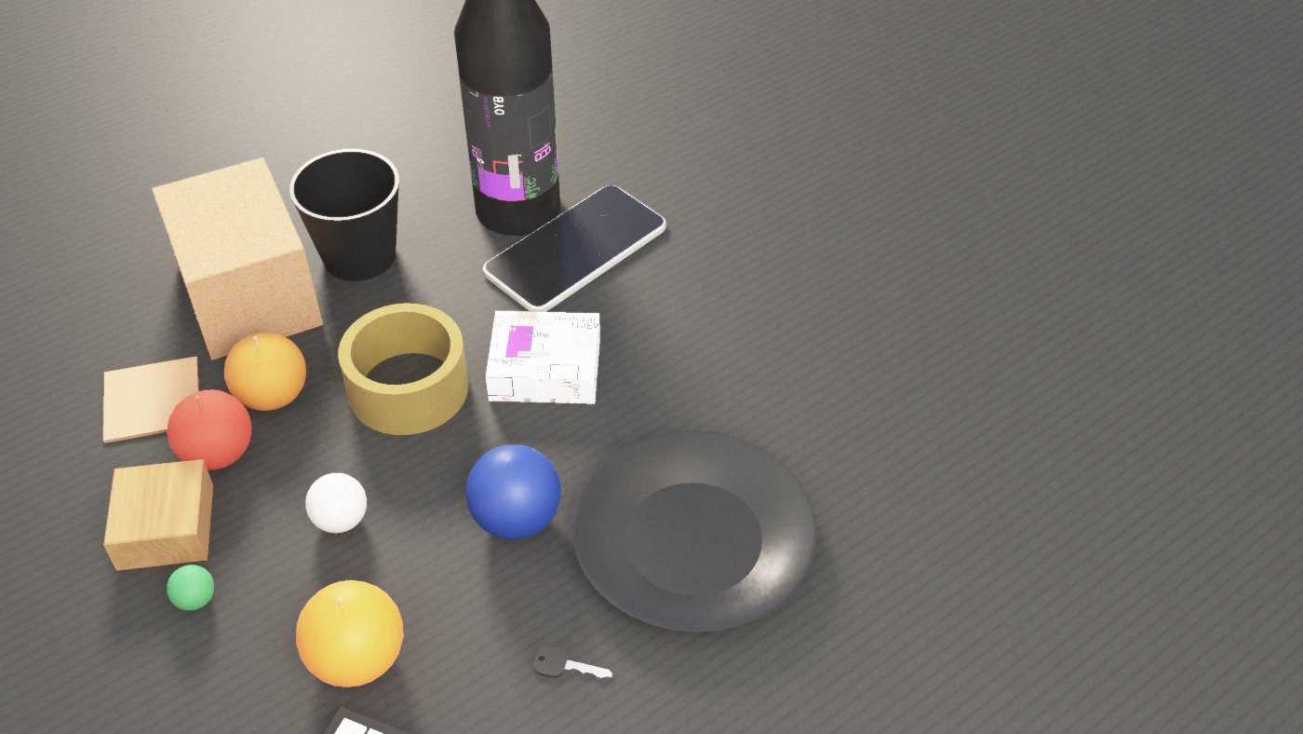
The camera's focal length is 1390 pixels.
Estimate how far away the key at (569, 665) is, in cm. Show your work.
Actual span ≈ 5.3 cm
Endpoints: (535, 658), (611, 675)
Apparent span = √((611 - 535)² + (675 - 658)²) = 78 px
Distance from the camera = focal length · actual span / apparent span = 1390 · 5.3 / 78 = 94.4 cm
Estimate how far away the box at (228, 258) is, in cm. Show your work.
Actual span ≈ 9.1 cm
Endpoints: (182, 275), (297, 235)
Apparent span = √((297 - 182)² + (275 - 235)²) = 122 px
Distance from the camera = focal length · actual span / apparent span = 1390 · 9.1 / 122 = 103.7 cm
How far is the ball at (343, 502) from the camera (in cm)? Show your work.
Actual span ≈ 4.2 cm
Endpoints: (305, 502), (366, 502)
Apparent span = 366 - 305 = 61 px
Distance from the camera = focal length · actual span / apparent span = 1390 · 4.2 / 61 = 95.7 cm
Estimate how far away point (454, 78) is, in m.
1.37
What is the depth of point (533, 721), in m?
0.91
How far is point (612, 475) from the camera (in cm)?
102.3
